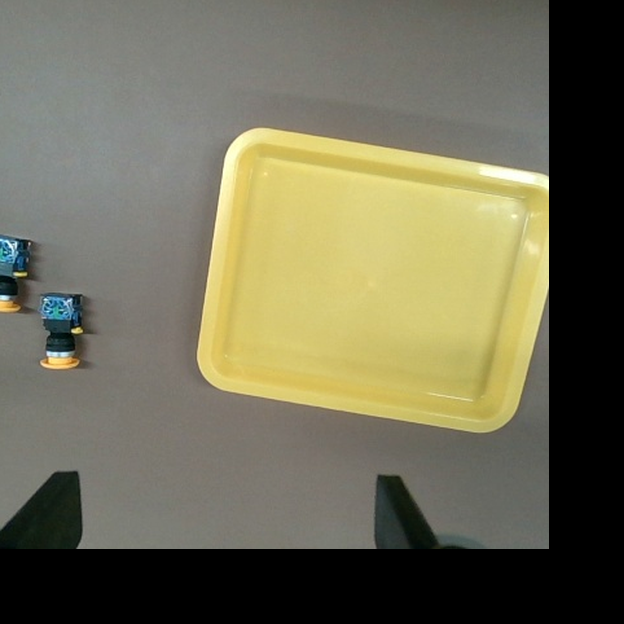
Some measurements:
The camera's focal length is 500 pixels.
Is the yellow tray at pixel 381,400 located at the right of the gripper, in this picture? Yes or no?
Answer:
Yes.
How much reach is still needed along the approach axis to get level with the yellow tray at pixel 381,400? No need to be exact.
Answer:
35 cm.
